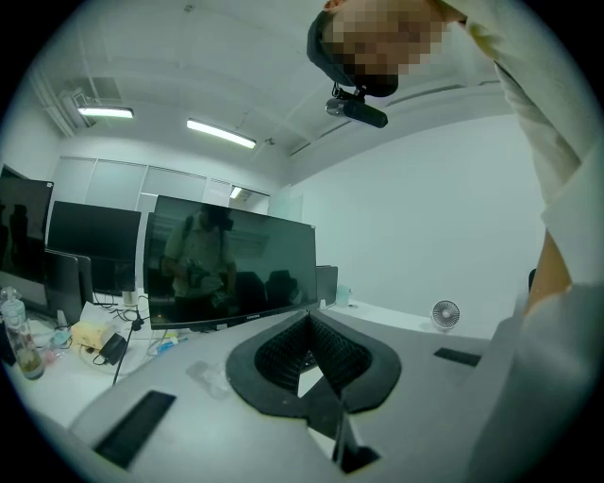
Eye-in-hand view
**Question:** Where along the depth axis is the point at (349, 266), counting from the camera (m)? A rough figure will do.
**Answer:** approximately 1.7 metres

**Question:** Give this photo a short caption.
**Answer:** Fisheye view of an office desk area

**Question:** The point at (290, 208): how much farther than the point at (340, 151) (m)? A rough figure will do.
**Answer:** approximately 0.5 metres

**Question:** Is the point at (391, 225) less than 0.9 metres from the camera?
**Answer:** no

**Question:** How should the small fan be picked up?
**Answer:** By its base or outer rim

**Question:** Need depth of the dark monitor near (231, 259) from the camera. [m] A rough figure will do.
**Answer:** approximately 0.4 metres

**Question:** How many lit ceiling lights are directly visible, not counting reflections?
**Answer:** Two

